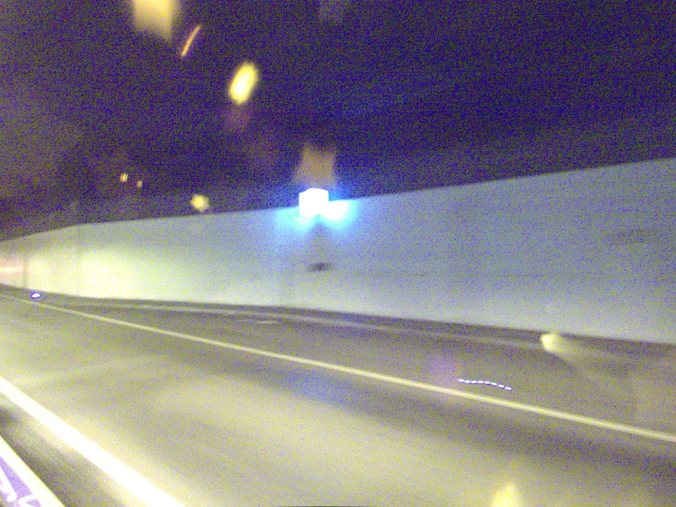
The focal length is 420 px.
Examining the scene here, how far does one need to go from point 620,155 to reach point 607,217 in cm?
101

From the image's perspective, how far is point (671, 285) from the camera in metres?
6.55

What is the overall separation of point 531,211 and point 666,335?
275cm

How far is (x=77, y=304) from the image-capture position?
13.8 metres

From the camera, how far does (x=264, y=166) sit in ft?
40.5

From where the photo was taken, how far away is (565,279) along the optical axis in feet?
24.4

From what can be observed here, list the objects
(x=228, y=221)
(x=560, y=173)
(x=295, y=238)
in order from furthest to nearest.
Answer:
(x=228, y=221) > (x=295, y=238) > (x=560, y=173)

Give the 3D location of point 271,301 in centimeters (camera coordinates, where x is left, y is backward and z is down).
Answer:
(191, -1212, 134)

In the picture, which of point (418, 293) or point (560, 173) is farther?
point (418, 293)

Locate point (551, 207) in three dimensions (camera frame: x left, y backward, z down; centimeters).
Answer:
(-379, -760, -80)

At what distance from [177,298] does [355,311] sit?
270 inches

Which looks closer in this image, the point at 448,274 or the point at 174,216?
the point at 448,274

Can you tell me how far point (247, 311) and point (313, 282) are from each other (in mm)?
1942

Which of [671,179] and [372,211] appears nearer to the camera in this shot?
[671,179]

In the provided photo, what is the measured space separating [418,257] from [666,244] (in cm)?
426

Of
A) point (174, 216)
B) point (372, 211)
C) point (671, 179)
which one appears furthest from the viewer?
point (174, 216)

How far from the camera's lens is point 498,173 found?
821 centimetres

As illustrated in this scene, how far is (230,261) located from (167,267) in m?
2.77

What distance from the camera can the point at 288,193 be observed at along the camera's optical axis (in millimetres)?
11947

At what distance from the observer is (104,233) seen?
1554 cm

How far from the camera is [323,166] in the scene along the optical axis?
437 inches

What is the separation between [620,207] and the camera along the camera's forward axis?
6.97 m

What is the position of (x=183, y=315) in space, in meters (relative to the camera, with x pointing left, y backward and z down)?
(3.92, -10.63, 1.54)
